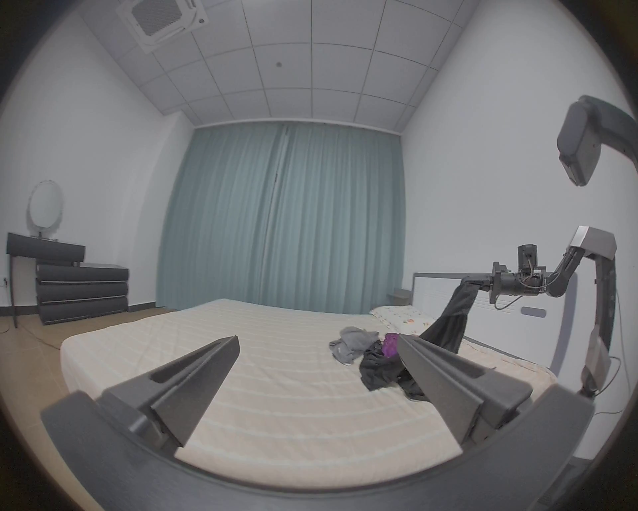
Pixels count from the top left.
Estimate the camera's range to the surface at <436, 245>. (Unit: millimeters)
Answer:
Approximately 1389 mm.
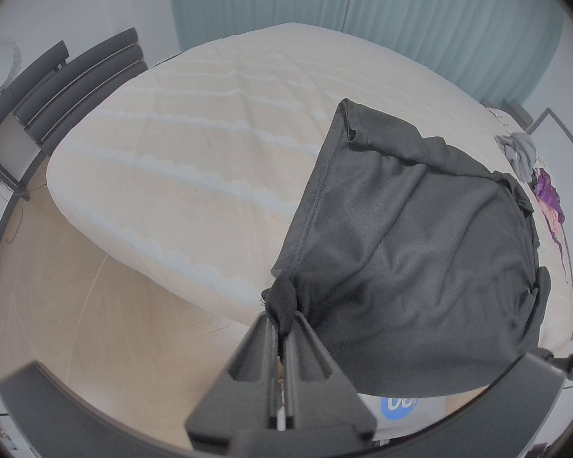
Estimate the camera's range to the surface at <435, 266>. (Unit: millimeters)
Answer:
Approximately 130 mm.
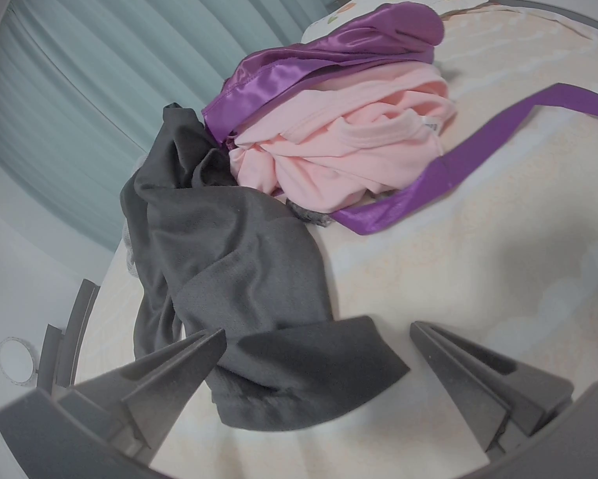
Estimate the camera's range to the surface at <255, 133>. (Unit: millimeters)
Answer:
Approximately 143 mm.
